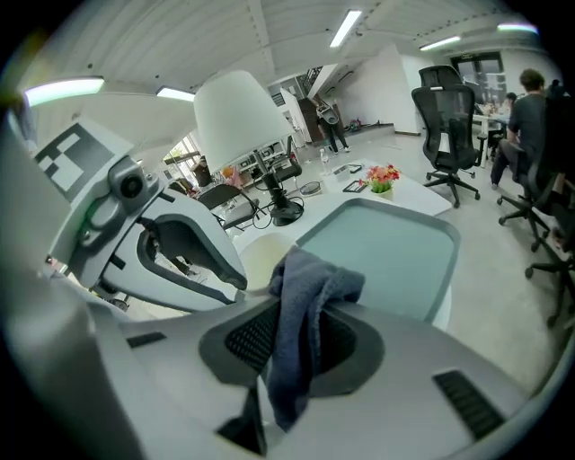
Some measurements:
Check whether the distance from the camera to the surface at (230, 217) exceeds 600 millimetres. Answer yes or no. Yes.
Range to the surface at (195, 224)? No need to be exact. Somewhere near 101 millimetres.
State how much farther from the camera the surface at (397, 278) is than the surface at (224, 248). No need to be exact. Around 40 millimetres, I think.
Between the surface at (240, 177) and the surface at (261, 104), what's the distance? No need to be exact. Around 3782 millimetres, point to point.
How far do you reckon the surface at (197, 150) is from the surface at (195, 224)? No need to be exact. Roughly 5789 millimetres.
